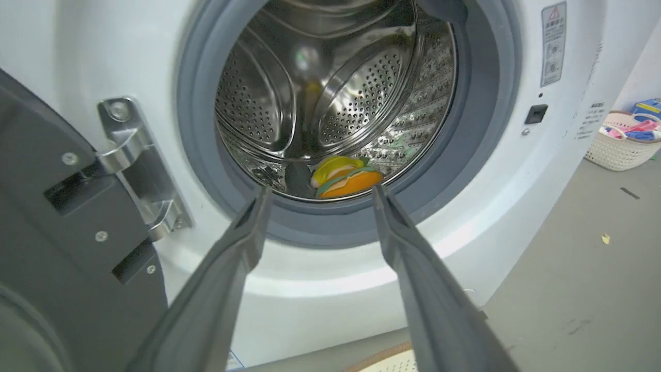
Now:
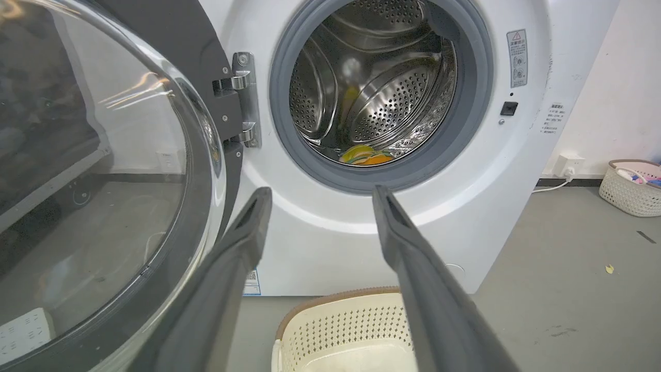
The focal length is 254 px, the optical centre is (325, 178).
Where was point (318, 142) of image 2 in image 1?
[281, 154]
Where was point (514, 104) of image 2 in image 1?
[543, 107]
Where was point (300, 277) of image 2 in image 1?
[288, 343]
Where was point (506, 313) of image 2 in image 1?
[519, 317]
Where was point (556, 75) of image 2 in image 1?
[603, 65]
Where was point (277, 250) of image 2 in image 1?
[252, 329]
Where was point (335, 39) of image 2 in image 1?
[280, 24]
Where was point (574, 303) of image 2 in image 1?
[581, 288]
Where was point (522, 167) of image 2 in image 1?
[548, 182]
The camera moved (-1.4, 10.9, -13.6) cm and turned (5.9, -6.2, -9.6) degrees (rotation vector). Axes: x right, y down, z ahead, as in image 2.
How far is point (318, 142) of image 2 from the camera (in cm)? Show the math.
Same point in image 1: (281, 154)
Lens distortion: small
Corrected for the turn = (281, 154) rotated by (-5.9, 6.2, 9.6) degrees = (311, 176)
Disparity in y = 176 - 142 = 34 px
Pixels from centre = 176 - 178 = -2 px
Depth = (focal length × move down - pixels from centre × move ahead) / disparity = (254 × 10.9 - (-2) × (-13.6)) / 34 = (2768.6 - 27.2) / 34 = 2741.4 / 34 = 80.6 cm
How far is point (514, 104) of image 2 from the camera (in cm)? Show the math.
Same point in image 1: (543, 107)
Lens distortion: too large to triangulate
Depth ≈ 39.0 cm
